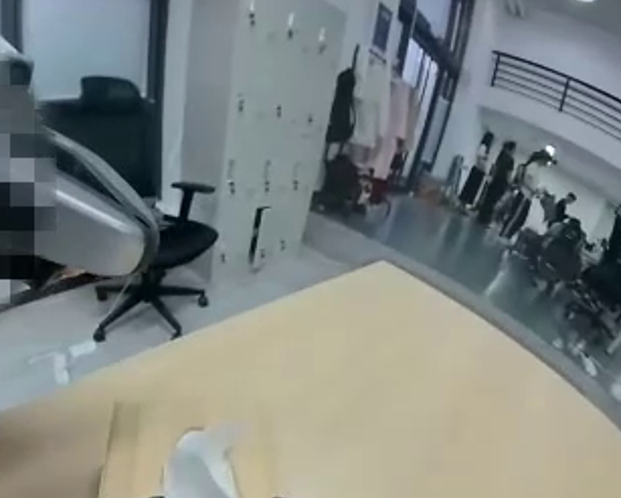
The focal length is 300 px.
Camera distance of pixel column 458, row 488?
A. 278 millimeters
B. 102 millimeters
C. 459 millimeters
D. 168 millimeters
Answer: A
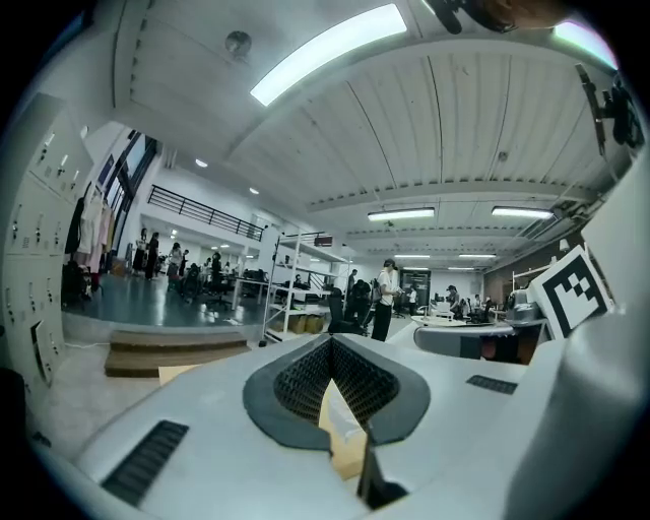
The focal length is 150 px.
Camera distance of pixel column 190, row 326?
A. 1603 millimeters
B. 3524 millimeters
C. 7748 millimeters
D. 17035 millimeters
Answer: A
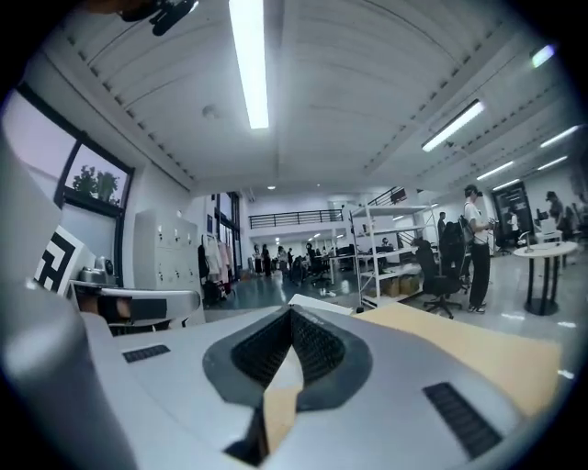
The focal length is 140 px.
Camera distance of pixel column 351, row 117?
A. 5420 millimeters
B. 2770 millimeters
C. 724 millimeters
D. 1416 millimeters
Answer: D
